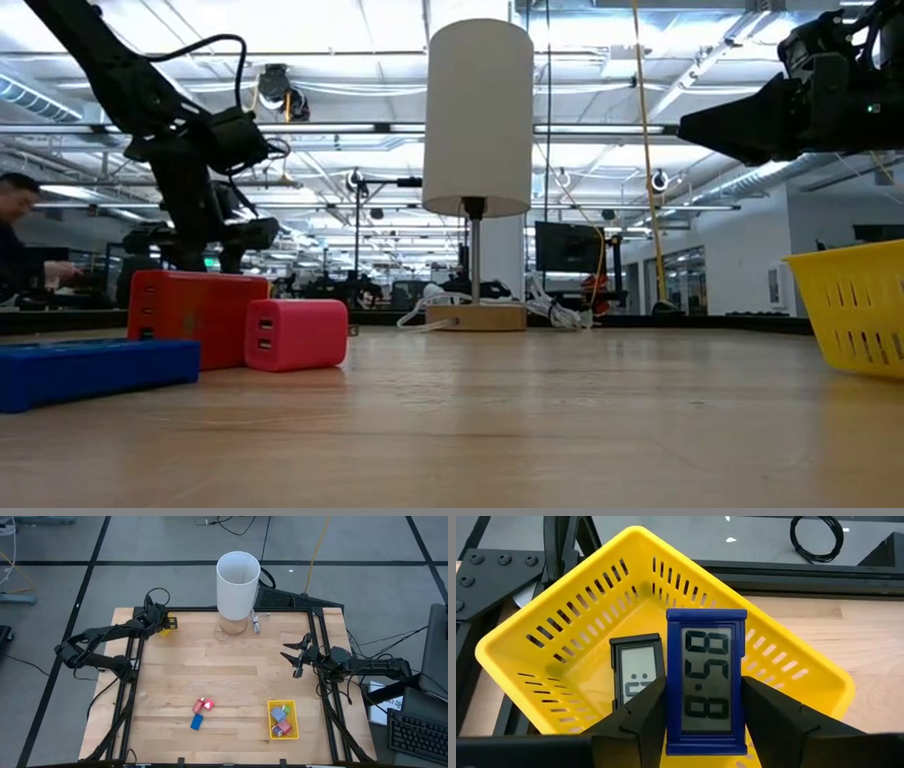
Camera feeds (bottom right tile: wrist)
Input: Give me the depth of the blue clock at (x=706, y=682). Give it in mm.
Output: About 98 mm.
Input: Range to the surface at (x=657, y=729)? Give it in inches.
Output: About 3.2 in.
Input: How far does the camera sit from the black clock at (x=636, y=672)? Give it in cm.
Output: About 14.6 cm.
